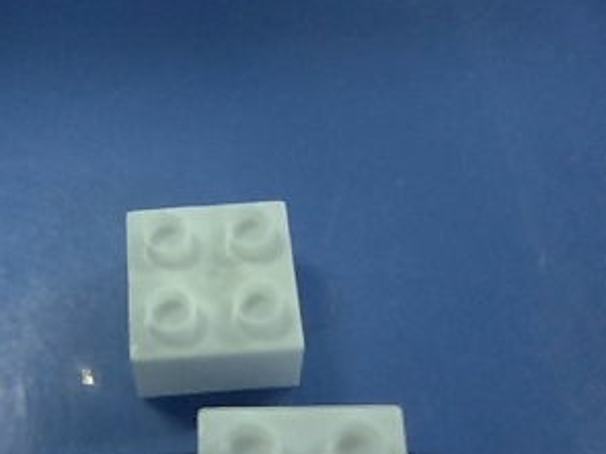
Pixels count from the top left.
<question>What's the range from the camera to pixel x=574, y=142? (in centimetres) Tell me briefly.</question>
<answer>22.8 centimetres from the camera.</answer>
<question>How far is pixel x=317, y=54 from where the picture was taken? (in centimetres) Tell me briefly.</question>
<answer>Somewhere near 23.7 centimetres.</answer>
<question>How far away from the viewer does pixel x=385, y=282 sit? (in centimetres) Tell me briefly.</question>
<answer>Roughly 20.6 centimetres.</answer>
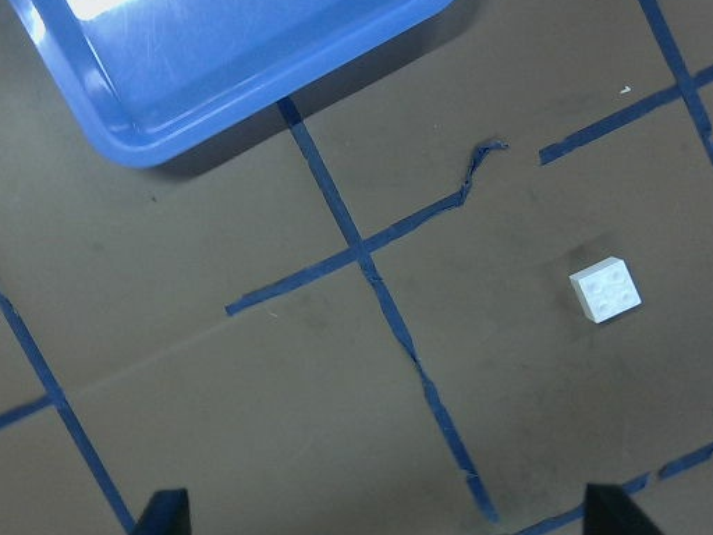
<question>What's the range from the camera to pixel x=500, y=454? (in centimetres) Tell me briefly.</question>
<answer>46.2 centimetres from the camera.</answer>
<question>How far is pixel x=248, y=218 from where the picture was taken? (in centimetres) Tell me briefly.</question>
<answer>Somewhere near 44.1 centimetres.</answer>
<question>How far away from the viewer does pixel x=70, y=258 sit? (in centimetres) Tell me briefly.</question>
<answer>Roughly 44.5 centimetres.</answer>
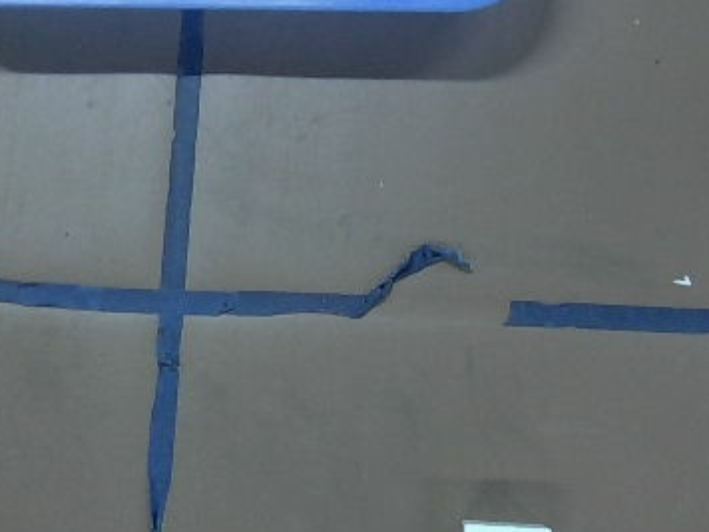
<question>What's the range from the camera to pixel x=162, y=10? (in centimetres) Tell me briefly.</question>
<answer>39.8 centimetres from the camera.</answer>
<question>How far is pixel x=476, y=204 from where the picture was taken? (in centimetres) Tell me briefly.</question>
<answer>Somewhere near 37.3 centimetres.</answer>
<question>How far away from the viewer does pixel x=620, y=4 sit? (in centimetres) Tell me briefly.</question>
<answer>Roughly 38.6 centimetres.</answer>
